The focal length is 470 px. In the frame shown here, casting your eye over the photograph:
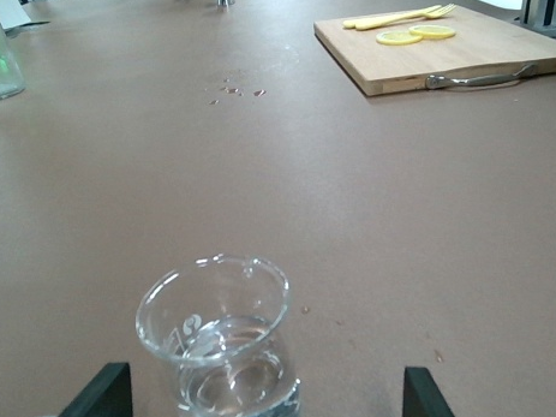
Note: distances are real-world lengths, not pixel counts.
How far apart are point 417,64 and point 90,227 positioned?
354mm

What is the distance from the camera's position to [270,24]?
829 millimetres

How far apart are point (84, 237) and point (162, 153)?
0.399ft

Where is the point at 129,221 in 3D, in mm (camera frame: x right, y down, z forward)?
(-96, 8, 306)

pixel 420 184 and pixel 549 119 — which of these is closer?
pixel 420 184

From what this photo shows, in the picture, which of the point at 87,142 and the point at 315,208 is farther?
the point at 87,142

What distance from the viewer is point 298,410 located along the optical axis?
0.170 m

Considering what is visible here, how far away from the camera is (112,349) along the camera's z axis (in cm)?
21.3

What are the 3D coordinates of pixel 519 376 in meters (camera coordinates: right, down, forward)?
(0.092, 0.064, 0.172)

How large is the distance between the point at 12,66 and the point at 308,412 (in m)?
0.622

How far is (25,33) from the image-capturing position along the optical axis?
1046 mm

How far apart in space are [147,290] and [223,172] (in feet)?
0.427

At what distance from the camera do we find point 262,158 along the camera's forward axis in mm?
365

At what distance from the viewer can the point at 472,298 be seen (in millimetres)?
210

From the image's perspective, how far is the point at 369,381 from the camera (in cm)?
18.0

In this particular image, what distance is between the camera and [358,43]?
573mm

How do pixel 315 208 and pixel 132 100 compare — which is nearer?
pixel 315 208

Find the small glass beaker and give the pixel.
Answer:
[221,359]
